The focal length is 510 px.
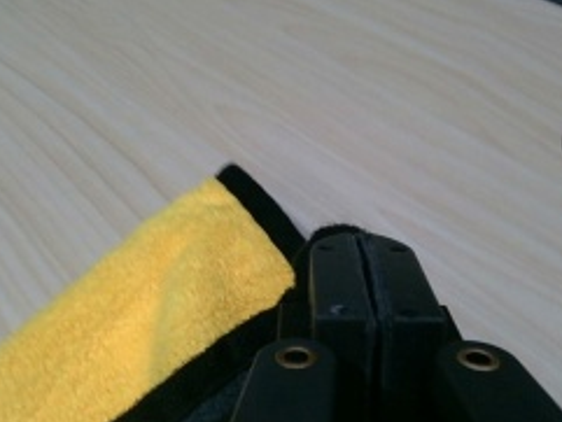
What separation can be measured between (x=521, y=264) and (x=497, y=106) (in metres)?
0.089

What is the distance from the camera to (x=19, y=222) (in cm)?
22.0

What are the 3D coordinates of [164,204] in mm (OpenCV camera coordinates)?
(-49, -3, 220)

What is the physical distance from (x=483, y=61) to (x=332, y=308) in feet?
0.733

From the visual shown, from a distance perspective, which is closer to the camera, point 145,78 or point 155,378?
point 155,378

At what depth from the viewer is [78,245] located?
21.0 centimetres

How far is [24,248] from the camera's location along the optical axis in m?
0.211

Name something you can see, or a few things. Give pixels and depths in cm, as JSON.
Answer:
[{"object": "yellow strip", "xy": [106, 343], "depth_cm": 18.1}]

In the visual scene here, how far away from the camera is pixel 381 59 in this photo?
0.880ft

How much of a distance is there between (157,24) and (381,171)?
0.547ft

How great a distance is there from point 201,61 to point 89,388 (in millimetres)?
177

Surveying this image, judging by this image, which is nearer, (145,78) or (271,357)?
(271,357)

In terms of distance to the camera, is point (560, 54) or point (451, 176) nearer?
point (451, 176)

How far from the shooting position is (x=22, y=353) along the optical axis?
0.181 m

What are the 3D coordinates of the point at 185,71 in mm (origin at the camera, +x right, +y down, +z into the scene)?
(-50, -73, 274)

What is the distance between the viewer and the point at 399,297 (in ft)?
0.278

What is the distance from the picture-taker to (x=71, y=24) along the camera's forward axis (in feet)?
1.012

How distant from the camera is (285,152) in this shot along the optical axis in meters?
0.233
